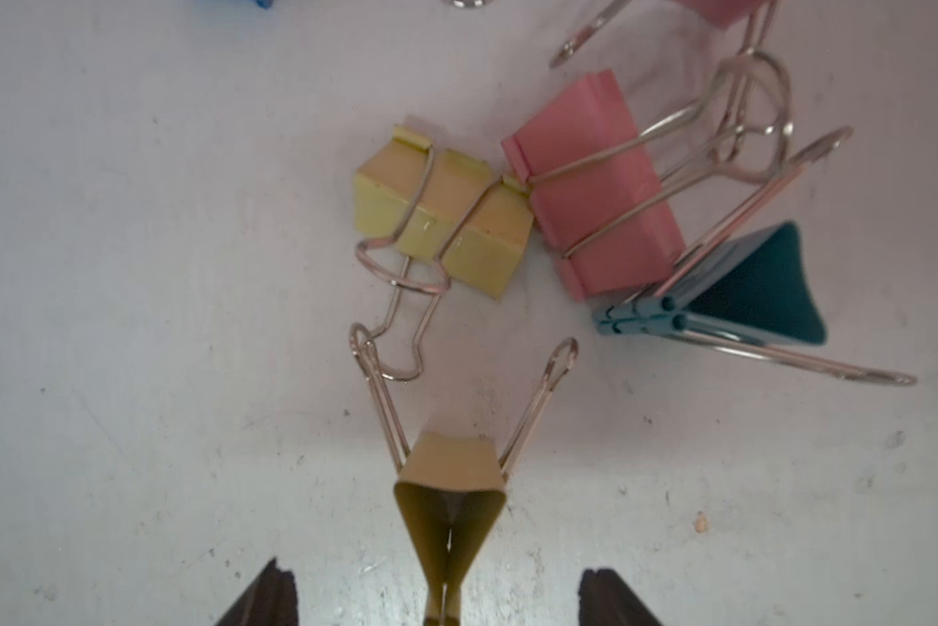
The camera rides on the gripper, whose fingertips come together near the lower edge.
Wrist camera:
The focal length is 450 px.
Q: Teleop check — nudging the hand 0.03 meters forward, would it still be short of the yellow clip near (449,518)? Yes or no?
A: No
